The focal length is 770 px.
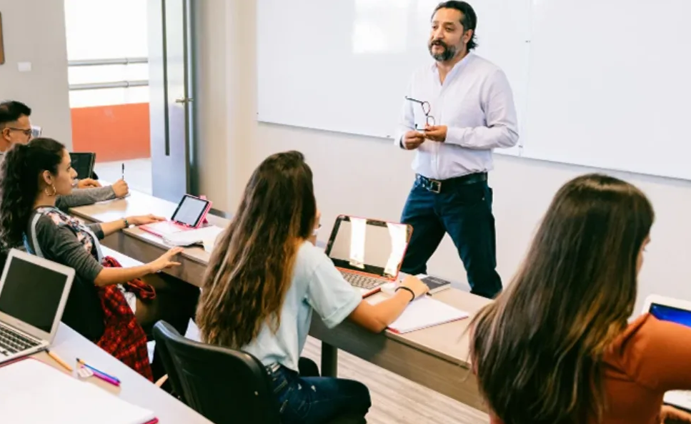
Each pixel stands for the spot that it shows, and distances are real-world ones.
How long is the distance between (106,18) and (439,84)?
727 centimetres

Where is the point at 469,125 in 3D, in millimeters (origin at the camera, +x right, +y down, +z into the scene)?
(550, -385, 3426)

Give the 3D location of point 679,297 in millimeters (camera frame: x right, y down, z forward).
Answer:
(1603, 411, 3690)

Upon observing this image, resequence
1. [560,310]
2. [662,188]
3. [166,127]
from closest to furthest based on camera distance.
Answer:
[560,310] → [662,188] → [166,127]

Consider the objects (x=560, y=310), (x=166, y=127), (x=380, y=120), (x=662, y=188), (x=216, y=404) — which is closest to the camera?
(x=560, y=310)

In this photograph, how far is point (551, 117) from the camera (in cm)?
398

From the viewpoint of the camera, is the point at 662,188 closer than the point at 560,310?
No

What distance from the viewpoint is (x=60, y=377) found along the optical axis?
71.4 inches

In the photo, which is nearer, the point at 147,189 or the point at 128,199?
the point at 128,199

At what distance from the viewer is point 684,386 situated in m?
1.29

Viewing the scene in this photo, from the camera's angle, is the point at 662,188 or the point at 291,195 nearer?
the point at 291,195

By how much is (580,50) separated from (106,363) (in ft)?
9.29

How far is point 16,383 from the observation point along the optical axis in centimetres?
178

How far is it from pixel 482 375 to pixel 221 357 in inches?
22.3

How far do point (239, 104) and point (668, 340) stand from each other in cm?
502

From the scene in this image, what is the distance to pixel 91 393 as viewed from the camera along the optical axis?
172 centimetres

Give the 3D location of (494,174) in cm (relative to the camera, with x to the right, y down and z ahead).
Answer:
(83, -21, 432)

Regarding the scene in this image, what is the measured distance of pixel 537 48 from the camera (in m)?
3.97

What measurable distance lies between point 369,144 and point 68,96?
3040 mm

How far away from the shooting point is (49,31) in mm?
6346

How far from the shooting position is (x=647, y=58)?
11.8 ft

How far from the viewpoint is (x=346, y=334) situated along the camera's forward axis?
2281 millimetres

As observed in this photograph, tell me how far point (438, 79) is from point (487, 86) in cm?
25
